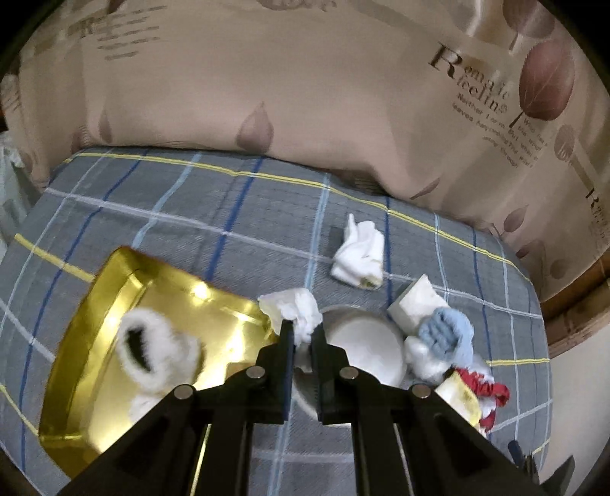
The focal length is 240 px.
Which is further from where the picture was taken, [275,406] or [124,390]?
[124,390]

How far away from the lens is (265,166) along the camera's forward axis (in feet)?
1.04

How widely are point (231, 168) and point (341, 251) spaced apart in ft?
0.66

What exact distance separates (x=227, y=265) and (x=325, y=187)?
17.6cm

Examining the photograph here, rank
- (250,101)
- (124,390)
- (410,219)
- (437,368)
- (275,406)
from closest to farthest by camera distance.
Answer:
(275,406)
(124,390)
(437,368)
(250,101)
(410,219)

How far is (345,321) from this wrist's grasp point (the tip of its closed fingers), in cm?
7.7

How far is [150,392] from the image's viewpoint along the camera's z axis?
122mm

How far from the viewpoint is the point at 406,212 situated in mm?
336

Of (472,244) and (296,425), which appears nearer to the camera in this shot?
(296,425)

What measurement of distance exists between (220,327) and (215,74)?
0.30m

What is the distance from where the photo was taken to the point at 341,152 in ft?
0.98

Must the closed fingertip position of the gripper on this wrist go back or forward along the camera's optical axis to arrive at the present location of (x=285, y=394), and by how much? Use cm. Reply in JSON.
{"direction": "back", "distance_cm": 6.1}

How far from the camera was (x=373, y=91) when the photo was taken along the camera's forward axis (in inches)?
8.67

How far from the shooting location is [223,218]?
26.5 cm

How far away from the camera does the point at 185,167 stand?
0.969 feet

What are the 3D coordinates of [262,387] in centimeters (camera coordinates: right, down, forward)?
(-1.3, 4.1, 7.0)

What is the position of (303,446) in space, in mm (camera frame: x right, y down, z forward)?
(3, 163, 162)

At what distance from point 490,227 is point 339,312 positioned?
0.40 meters

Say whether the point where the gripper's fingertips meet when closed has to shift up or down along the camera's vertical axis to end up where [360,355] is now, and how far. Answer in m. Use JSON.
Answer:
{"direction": "down", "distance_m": 0.041}

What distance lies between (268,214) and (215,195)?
0.08 metres

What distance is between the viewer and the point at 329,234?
0.29 m

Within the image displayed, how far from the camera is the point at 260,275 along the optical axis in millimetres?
241

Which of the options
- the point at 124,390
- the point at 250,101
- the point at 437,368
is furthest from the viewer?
the point at 250,101

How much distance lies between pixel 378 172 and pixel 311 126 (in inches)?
4.55

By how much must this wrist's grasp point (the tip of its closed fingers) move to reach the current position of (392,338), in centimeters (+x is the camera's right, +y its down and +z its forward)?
(8.3, 3.3, 6.2)

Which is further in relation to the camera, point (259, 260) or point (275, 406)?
point (259, 260)

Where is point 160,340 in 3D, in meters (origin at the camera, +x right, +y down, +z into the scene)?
(-0.099, 0.055, 0.138)
